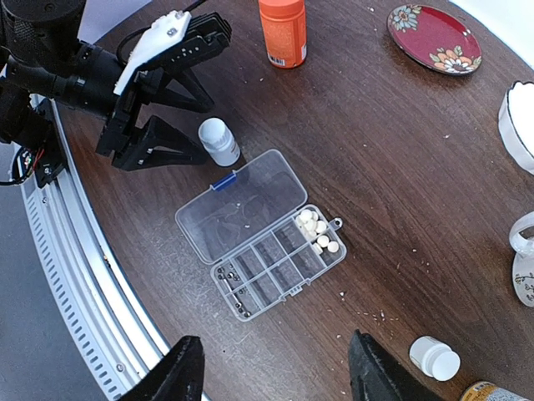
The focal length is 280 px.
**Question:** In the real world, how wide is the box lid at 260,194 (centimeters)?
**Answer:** 6.8 cm wide.

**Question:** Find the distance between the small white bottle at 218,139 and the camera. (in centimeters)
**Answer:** It's 27.3 cm away.

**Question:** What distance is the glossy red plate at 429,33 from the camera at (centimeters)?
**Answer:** Close to 34.3 cm.

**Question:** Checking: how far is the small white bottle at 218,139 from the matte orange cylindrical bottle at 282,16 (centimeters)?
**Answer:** Roughly 15.6 cm.

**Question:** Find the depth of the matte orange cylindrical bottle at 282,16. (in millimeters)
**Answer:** It's roughly 267 mm from the lens.

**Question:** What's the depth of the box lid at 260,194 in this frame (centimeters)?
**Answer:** The camera is 30.9 cm from the box lid at 260,194.

